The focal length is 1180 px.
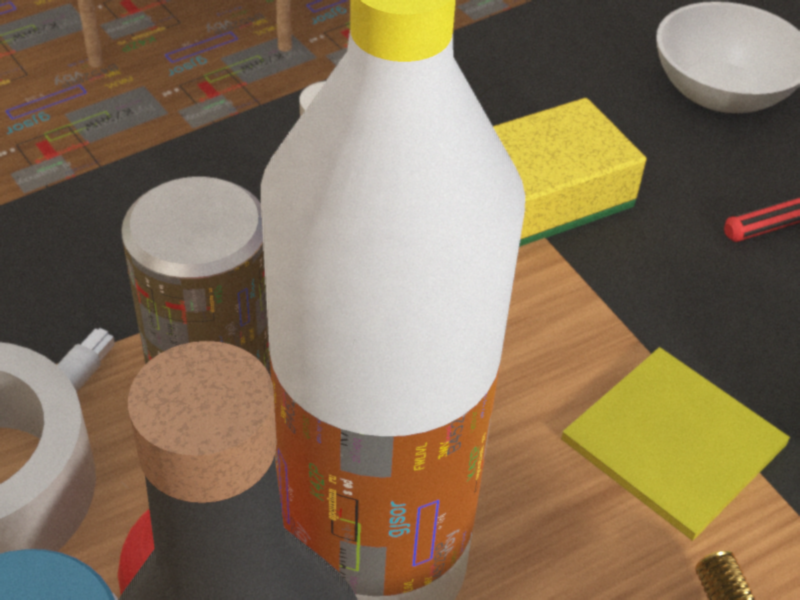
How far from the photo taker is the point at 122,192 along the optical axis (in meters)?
0.729

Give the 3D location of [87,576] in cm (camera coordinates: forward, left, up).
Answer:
(44.3, 11.7, -10.3)

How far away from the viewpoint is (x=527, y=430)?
0.618 m

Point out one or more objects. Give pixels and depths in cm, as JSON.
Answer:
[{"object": "bottle", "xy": [389, 304], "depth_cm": 37.0}, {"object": "can", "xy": [198, 267], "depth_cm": 52.1}]

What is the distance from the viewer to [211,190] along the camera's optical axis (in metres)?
0.553

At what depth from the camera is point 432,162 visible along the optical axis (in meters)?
0.353

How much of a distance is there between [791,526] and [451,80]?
342 millimetres

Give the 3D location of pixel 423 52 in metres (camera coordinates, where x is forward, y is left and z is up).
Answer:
(0.337, -0.007, 0.070)

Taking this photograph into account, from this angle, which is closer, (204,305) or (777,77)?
(204,305)

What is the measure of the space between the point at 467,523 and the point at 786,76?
18.21 inches

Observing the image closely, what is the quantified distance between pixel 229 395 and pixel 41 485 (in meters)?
0.313

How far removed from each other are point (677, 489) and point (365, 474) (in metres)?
0.214

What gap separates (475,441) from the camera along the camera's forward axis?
45.4 centimetres

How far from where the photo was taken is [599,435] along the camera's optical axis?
1.998 feet

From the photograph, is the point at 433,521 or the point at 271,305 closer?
the point at 271,305

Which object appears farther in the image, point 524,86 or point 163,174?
point 524,86

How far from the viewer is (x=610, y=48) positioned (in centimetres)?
85.4

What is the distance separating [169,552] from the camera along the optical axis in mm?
269
